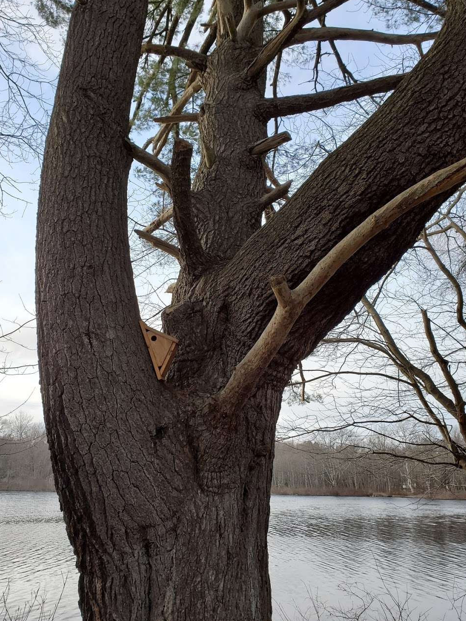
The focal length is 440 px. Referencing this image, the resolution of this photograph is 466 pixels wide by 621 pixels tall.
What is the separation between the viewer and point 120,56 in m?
1.46

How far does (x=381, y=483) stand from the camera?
15288mm

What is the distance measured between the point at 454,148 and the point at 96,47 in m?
1.16

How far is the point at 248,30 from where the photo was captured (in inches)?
93.3

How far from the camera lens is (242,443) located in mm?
1274

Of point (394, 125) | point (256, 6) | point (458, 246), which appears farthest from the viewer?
point (458, 246)

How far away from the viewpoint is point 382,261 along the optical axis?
1283 mm

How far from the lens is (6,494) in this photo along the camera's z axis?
1889cm

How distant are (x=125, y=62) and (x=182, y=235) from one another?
602 millimetres

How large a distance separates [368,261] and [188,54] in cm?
183

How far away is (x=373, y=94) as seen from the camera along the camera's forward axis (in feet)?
6.72

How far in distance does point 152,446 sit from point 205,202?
3.72ft

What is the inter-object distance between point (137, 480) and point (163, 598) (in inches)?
10.8

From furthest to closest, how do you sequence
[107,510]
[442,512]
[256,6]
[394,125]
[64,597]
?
[442,512] → [64,597] → [256,6] → [394,125] → [107,510]

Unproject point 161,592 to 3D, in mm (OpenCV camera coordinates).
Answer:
(-169, 666, 1043)

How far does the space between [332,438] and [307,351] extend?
2199 mm

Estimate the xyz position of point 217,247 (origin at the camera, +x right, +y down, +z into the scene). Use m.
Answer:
(-0.06, -0.26, 1.80)

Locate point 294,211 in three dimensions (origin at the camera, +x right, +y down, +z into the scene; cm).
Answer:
(19, -30, 135)

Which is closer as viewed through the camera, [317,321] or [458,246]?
[317,321]

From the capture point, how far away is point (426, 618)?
4.39 m

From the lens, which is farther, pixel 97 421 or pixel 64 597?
pixel 64 597

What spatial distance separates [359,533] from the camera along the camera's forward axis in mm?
8852

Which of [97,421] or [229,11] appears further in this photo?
[229,11]
